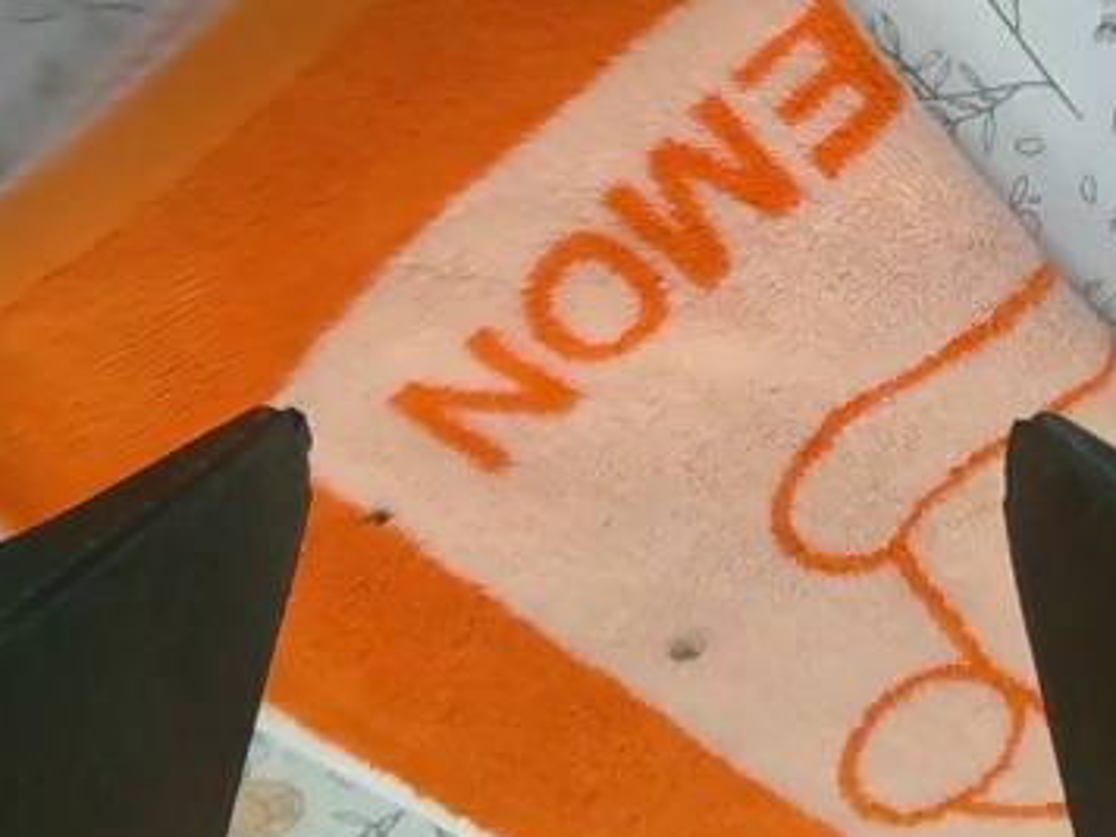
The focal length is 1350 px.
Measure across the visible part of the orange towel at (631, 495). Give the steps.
Actual size ~ 16.8 cm
Opposite edges: (378, 764), (953, 155)
Size in the image = sqrt((953 - 378)**2 + (764 - 155)**2) = 838 px
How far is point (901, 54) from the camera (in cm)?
25.6
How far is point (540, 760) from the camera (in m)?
0.29
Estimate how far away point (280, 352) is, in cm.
23.2
